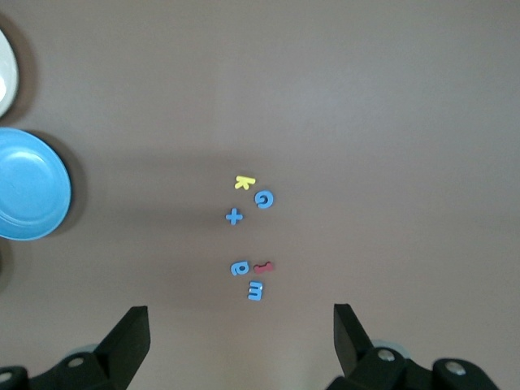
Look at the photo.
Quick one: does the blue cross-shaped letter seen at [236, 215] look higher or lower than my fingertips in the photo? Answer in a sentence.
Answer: The blue cross-shaped letter seen at [236, 215] is higher in the photo.
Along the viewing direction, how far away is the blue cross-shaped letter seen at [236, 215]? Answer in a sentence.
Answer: The depth is 0.566 m.
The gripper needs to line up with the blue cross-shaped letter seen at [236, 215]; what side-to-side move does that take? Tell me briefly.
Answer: Close to 0.032 m to the left.
